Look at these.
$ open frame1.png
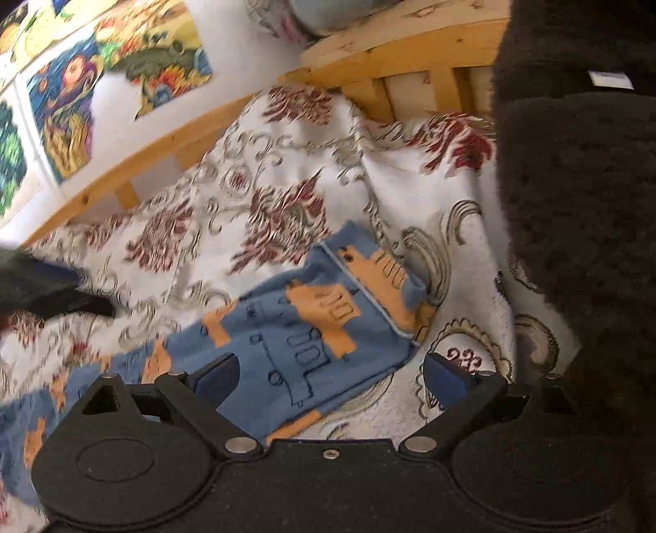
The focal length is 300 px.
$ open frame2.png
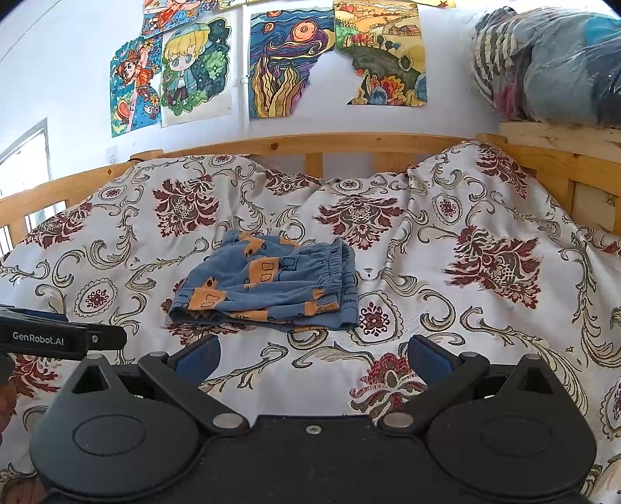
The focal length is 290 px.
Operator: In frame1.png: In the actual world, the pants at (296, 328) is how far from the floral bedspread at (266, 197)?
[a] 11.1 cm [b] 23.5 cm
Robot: b
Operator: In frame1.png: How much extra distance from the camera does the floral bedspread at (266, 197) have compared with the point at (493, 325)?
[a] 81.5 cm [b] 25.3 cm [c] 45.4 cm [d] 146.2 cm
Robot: b
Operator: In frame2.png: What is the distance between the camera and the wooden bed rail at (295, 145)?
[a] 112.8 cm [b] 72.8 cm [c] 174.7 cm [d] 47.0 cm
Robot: b
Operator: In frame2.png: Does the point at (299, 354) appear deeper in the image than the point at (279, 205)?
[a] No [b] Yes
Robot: a
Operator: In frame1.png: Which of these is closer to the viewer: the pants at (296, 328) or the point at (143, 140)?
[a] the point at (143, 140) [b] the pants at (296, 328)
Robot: b
